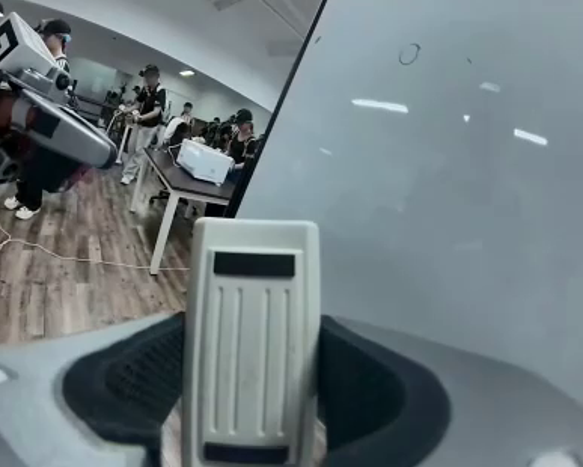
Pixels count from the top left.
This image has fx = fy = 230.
(1) Which is further into the scene, the eraser located at (255, 347) or the point at (107, 235)?
Solution: point at (107, 235)
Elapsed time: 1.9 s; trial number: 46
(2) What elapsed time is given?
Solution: 1.9 s
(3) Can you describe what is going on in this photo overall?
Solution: A gripper holds a pale, ribbed rectangular object in front of a large, glossy, whitish board. Behind it is a room with a wood-look floor, a table with a white box-shaped item on it, and several people, some wearing caps. Part of some grey and black equipment shows at the left edge.
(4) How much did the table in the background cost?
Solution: Can't tell from the photo.
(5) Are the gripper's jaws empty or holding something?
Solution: They are holding a pale, ribbed object.
